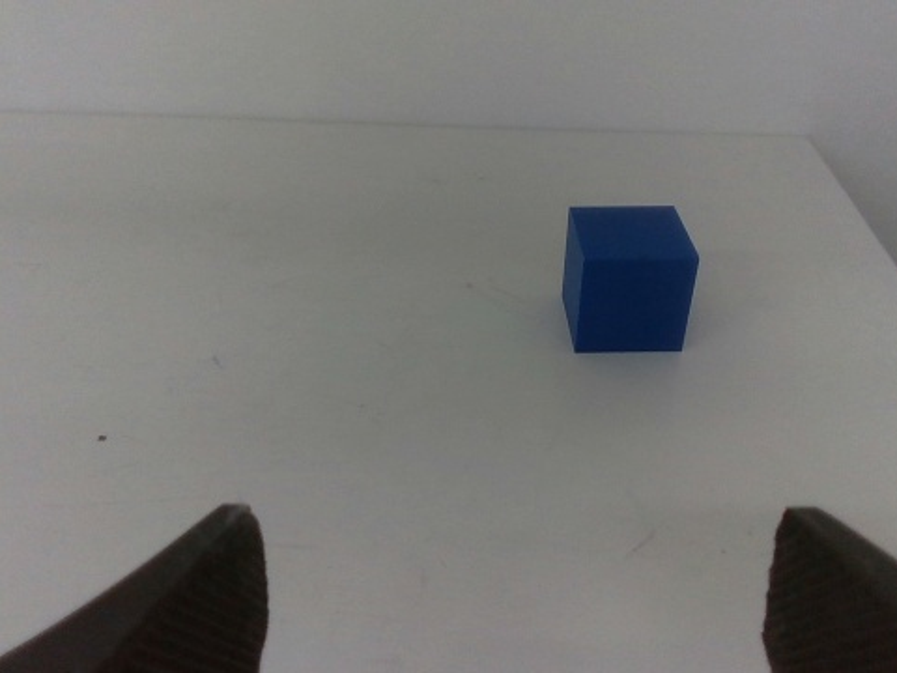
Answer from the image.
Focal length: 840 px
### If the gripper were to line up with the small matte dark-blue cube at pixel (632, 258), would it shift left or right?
right

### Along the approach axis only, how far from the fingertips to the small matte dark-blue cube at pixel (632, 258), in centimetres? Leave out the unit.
26.0

